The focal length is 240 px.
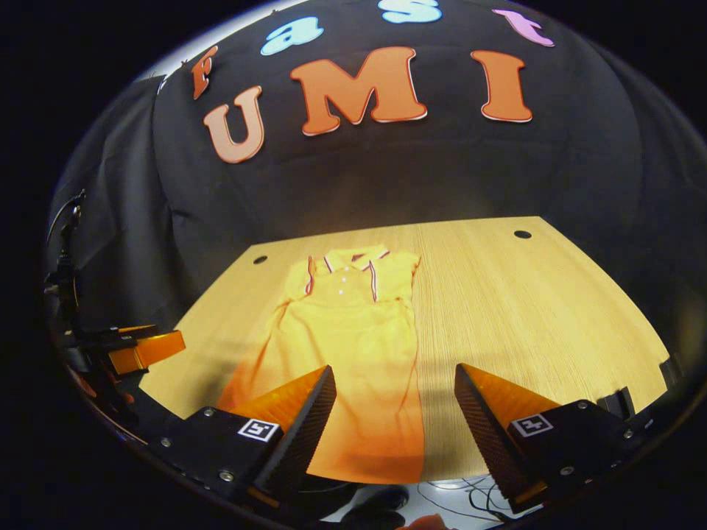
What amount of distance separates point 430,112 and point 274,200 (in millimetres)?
579

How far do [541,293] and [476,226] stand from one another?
36.5 cm

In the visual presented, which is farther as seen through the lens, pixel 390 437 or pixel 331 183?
pixel 331 183

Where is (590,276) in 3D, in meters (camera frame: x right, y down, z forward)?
(0.476, 0.022, 0.300)

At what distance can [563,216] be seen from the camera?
21.96 inches

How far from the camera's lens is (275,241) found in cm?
87.5

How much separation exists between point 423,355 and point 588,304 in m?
0.315

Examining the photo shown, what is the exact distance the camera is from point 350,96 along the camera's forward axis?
48.2 cm

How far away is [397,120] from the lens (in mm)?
516

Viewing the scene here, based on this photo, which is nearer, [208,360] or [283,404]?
[283,404]

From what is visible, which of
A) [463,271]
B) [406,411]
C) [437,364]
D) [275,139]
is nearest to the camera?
[406,411]

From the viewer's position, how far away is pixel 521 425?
50 millimetres

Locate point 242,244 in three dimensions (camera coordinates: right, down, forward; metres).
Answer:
(-0.444, -0.095, 0.868)

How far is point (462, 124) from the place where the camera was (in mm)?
483

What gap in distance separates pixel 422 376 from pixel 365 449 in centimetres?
13.0

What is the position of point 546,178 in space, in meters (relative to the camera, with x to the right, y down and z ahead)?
(0.587, -0.321, 0.508)

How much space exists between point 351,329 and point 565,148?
0.830 m

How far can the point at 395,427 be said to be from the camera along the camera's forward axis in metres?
0.204

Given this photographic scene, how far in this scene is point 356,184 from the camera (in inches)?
26.64

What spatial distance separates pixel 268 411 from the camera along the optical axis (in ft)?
0.282

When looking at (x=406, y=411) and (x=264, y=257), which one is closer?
(x=406, y=411)

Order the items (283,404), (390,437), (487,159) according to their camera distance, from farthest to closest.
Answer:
1. (487,159)
2. (390,437)
3. (283,404)

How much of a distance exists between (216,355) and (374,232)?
584mm
